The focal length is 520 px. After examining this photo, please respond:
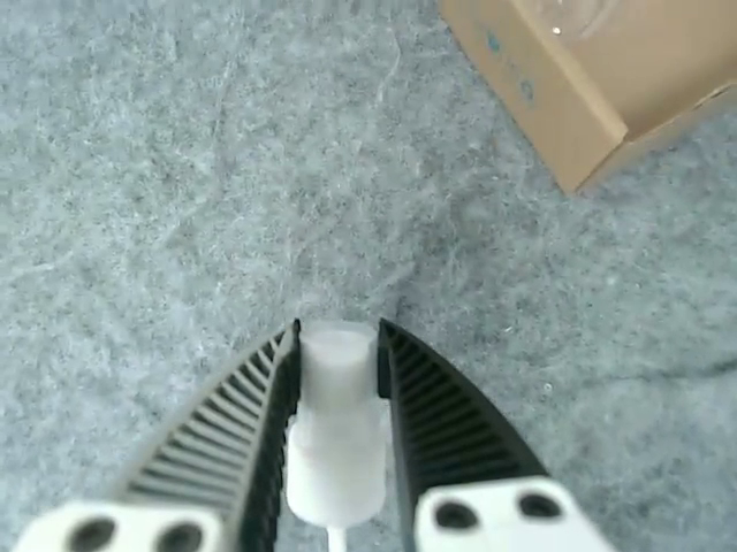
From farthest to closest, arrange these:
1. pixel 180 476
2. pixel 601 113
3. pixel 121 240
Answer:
pixel 121 240 > pixel 601 113 > pixel 180 476

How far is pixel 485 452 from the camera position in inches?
3.52

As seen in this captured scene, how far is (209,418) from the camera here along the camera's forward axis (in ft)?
0.322

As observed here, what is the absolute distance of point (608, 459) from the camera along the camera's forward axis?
0.591 ft

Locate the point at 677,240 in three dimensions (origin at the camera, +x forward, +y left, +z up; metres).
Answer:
(0.189, -0.112, 0.014)

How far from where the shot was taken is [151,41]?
227mm

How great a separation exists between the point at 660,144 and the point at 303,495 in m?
0.167

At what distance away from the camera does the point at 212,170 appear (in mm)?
213

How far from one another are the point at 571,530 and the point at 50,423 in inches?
7.99

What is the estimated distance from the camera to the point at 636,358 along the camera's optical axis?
0.604 feet

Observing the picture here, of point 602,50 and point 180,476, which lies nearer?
point 180,476

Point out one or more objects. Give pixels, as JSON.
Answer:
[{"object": "cardboard box", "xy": [576, 104]}]

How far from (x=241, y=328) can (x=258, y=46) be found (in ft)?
0.393

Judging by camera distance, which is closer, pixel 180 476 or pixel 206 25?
pixel 180 476

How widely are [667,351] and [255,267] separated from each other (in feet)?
0.505

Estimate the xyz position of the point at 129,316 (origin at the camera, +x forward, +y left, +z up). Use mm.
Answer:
(206, 94, -15)

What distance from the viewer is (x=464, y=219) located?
0.198 meters

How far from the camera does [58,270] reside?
0.214 meters
